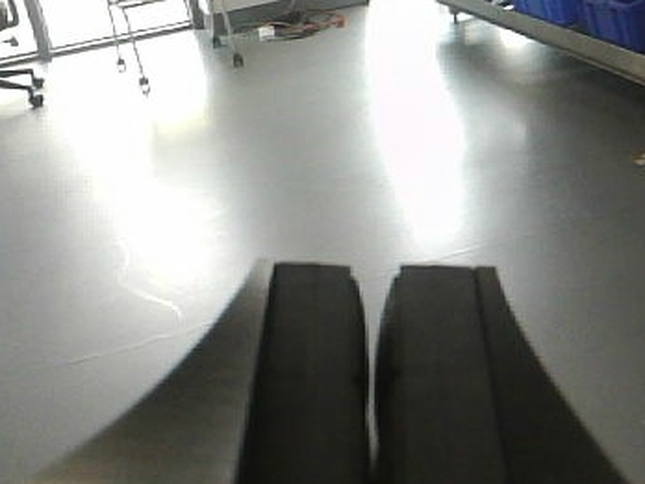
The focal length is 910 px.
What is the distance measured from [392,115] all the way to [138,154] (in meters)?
0.902

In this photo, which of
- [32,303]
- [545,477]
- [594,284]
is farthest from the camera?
[32,303]

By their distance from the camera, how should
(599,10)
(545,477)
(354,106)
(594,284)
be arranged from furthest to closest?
1. (354,106)
2. (599,10)
3. (594,284)
4. (545,477)

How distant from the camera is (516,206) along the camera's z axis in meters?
2.348

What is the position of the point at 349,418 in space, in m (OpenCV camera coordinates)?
(0.003, 0.017, 0.090)

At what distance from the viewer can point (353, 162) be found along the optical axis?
2.818m

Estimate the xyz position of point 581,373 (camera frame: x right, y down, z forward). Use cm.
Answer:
(46.9, 23.5, 170.0)

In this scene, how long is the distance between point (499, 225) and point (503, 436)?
2.223 meters

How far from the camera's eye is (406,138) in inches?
115.12

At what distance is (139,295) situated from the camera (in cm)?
226.7

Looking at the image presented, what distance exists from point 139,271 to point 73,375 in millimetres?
442

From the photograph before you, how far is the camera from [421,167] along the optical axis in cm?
267.4

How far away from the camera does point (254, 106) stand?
3.514m

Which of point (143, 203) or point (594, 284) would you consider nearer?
point (594, 284)

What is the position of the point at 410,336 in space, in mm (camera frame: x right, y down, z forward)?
(9, 10, 97)

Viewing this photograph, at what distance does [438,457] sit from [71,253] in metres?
2.577

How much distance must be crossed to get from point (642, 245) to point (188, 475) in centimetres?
211.7

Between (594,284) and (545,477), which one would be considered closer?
(545,477)

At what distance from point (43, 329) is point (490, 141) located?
1.382 m

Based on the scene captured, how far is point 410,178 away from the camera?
2.616 meters

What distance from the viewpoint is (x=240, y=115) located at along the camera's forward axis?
11.307 feet

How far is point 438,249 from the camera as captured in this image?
221.4 cm
